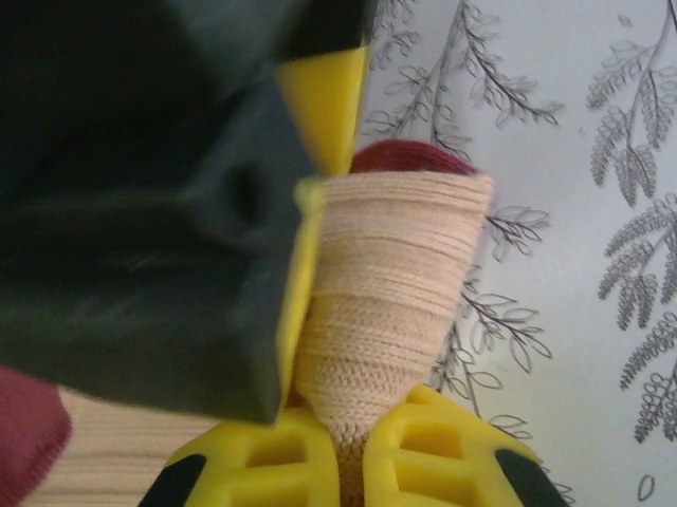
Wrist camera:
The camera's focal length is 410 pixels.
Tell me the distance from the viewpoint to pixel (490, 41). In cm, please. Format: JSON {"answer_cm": 10.9}
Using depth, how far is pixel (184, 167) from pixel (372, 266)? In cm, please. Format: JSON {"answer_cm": 4.7}
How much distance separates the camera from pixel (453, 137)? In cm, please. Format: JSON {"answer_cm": 10.9}
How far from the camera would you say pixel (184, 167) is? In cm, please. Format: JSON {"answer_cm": 3.3}
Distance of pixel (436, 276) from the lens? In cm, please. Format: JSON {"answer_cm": 7.6}
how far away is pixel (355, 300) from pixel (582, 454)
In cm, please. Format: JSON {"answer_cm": 6.0}
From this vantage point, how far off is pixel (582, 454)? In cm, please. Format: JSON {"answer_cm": 8.6}
